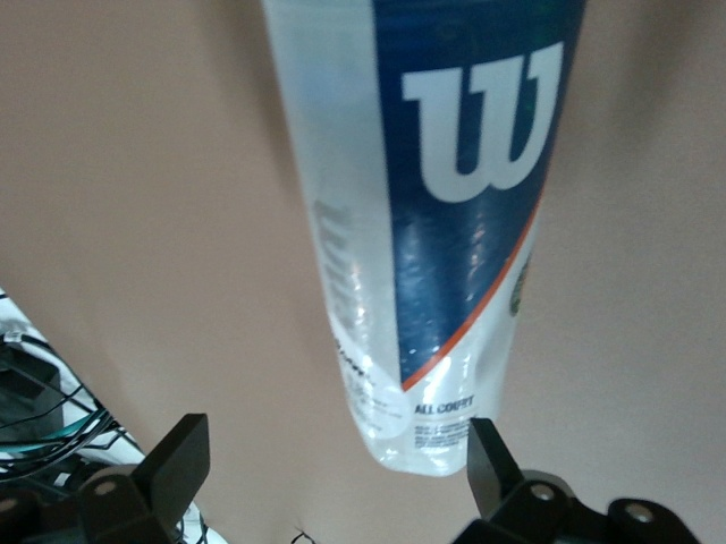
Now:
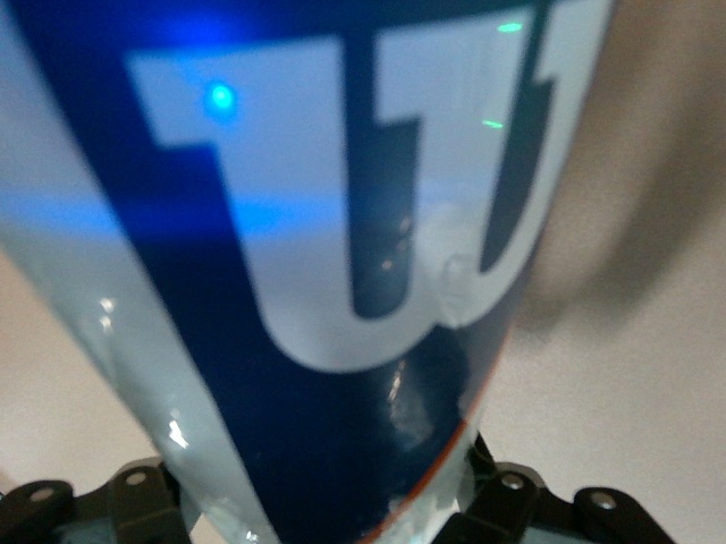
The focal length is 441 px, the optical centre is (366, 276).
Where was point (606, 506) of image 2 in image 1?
on the gripper
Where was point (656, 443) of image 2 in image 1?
[681, 348]
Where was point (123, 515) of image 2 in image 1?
on the gripper
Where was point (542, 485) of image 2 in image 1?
on the gripper
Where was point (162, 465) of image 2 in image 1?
on the gripper
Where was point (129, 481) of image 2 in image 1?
on the gripper
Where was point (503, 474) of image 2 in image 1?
on the gripper
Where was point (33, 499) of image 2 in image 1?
on the gripper
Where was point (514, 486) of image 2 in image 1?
on the gripper
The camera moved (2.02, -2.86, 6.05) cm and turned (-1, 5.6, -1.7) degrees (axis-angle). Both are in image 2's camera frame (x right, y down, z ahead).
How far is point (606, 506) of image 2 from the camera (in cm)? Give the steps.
In image 1: it moves with the camera, so can't triangulate
Depth by eye: about 9.7 cm
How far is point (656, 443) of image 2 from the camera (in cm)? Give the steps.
In image 1: (681, 348)
Lens distortion: small
Without the rotation = (681, 348) rotated by (1, -5.6, 1.7) degrees = (617, 344)
Disparity in y = 344 - 443 = -99 px
Pixels from centre = 344 - 276 = 68 px
Depth = (focal length * move down - pixels from centre * move ahead) / disparity = (441 * (-2.86) - 68 * 6.05) / (-99) = (-1261.26 - 411.4) / (-99) = -1672.66 / (-99) = 16.9 cm
